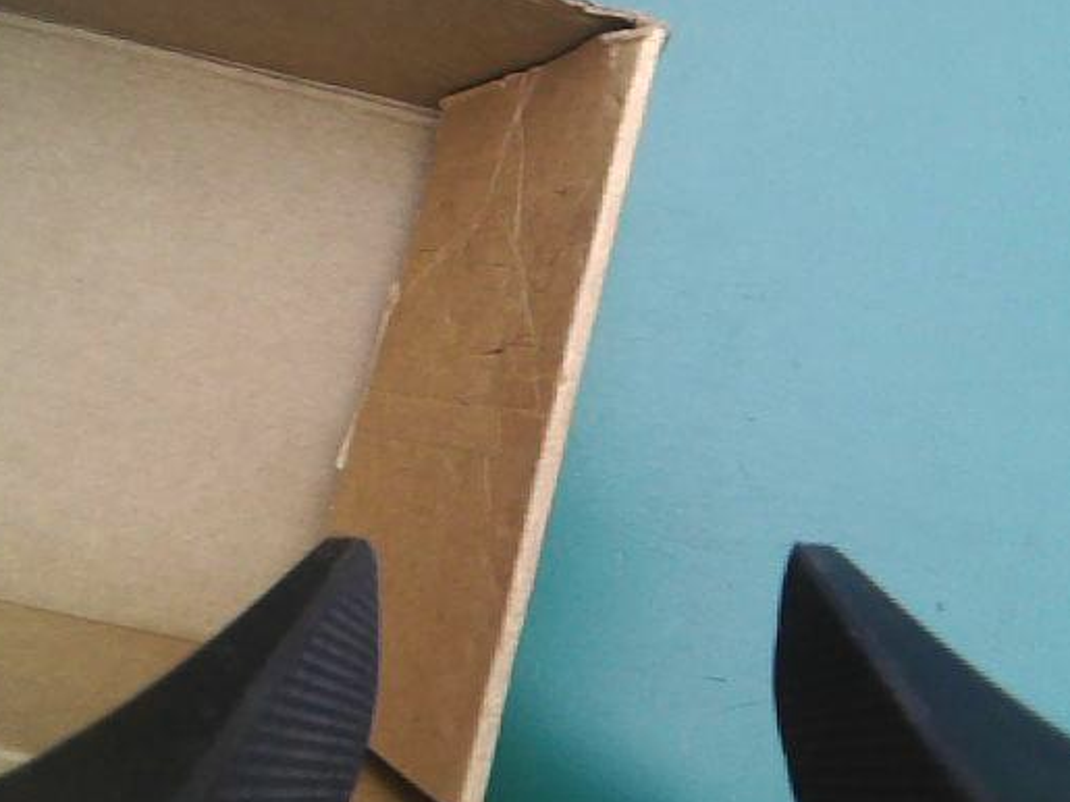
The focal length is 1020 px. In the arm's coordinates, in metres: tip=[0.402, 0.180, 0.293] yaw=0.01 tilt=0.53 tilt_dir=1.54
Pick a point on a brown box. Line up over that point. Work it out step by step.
Brown box: at (262, 194)
Going straight down, the gripper lands at: (553, 555)
Gap right in the image ~ -0.093 m
Gap up in the image ~ 0.109 m
Image right, in the arm's axes = (cos(yaw), sin(yaw)) = (cos(0.01), sin(0.01)) = (1.000, 0.010)
Image up, in the arm's axes = (-sin(yaw), cos(yaw)) = (-0.010, 1.000)
Move = gap right * image right + gap up * image up = -0.093 * (1.000, 0.010) + 0.109 * (-0.010, 1.000) = (-0.094, 0.108) m
Goal = tip + move = (0.402, 0.180) + (-0.094, 0.108) = (0.308, 0.288) m
Distance to move = sqrt((-0.094)**2 + 0.108**2) = 0.143 m
Lined up to begin with (within 0.02 m)? 0.143 >= 0.02, so no
